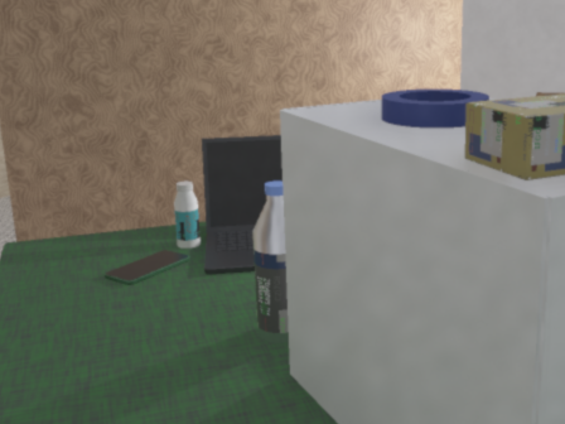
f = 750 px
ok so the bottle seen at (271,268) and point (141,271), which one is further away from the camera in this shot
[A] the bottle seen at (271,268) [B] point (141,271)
B
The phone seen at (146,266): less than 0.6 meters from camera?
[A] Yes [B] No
B
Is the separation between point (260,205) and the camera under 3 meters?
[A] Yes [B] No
A
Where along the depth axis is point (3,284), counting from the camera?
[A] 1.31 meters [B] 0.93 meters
A
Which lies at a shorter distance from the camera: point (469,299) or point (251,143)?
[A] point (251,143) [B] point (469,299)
B
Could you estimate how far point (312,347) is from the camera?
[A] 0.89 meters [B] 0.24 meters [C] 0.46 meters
A
